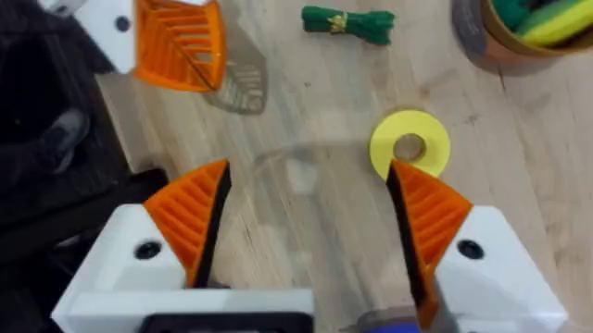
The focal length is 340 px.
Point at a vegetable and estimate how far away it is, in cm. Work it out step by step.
Position in the image: (349, 22)
Opposite edges: (303, 22), (391, 28)
Apparent span = √((391 − 303)² + (28 − 22)²) = 88 px
Actual span ≈ 9.4 cm
Distance = focal length × actual span / apparent span = 340 × 9.4 / 88 = 36.3 cm
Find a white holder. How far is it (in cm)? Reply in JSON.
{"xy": [109, 21], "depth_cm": 22.5}
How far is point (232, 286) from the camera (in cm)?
42.8
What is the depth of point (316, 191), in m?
0.408
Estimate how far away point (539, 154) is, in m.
0.388
